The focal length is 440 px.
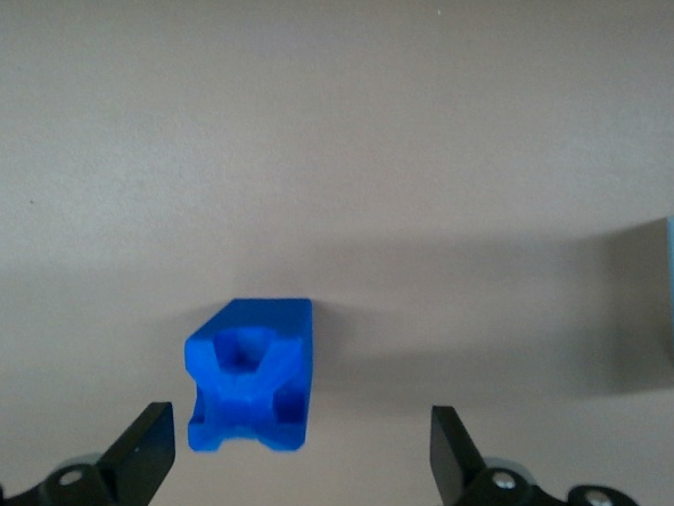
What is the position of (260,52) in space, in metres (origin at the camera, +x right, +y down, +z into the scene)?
(-0.041, -0.106, 0.232)

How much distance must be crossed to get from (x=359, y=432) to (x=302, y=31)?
8.77 inches

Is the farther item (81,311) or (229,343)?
(81,311)

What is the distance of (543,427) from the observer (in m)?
0.252

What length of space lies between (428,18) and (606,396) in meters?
0.234

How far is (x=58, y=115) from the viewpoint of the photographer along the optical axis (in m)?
0.232

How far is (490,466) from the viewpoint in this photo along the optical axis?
4.15 inches

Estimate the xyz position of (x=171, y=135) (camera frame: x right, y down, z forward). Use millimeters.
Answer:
(-89, -63, 234)

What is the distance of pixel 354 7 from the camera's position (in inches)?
9.09

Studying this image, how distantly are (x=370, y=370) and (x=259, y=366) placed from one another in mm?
99

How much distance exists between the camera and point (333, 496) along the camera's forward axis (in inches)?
9.92

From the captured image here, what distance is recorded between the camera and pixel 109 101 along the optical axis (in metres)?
0.232

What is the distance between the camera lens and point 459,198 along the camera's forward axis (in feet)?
0.789

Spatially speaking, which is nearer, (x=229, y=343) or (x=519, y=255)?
(x=229, y=343)

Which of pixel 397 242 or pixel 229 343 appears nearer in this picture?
pixel 229 343

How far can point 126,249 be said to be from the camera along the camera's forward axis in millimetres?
238

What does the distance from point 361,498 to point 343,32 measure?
26.1 cm

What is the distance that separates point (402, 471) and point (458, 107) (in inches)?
8.15

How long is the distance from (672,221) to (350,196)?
18.0 cm

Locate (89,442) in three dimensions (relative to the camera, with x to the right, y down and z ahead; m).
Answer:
(-0.140, 0.108, 0.246)

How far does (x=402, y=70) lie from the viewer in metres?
0.234
